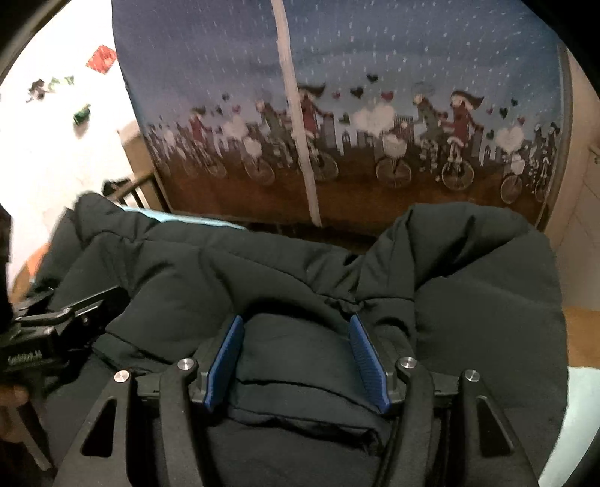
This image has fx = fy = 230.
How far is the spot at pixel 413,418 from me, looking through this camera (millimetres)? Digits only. 47
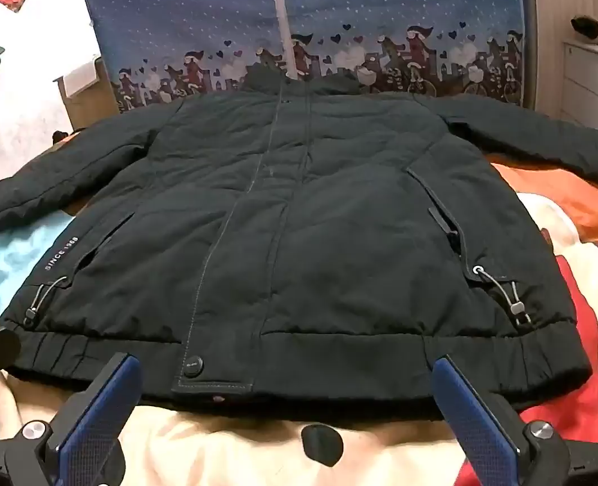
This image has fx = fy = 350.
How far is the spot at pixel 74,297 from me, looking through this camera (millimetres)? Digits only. 255
